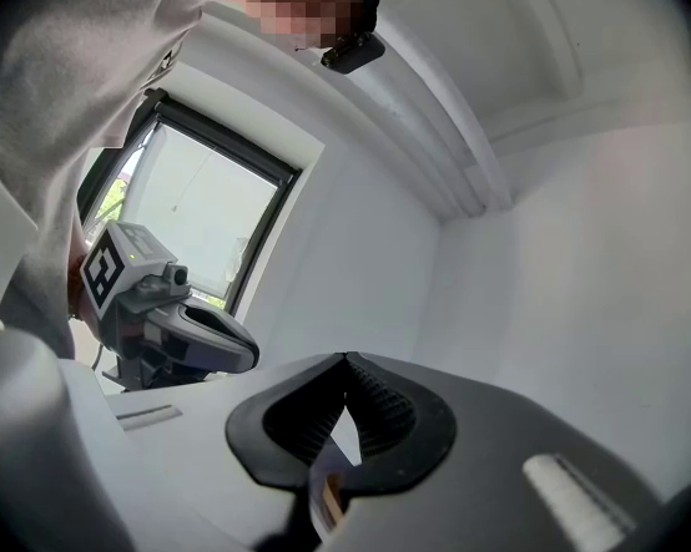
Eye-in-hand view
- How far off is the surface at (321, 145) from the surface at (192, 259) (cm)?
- Around 91.6 cm, point to point.
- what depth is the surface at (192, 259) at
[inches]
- Looks like 35.1 in.
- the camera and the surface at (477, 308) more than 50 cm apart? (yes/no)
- yes
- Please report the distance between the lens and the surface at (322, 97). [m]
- It's about 0.660 m away.
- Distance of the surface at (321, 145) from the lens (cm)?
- About 70.9 cm.
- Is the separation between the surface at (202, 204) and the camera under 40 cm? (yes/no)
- no
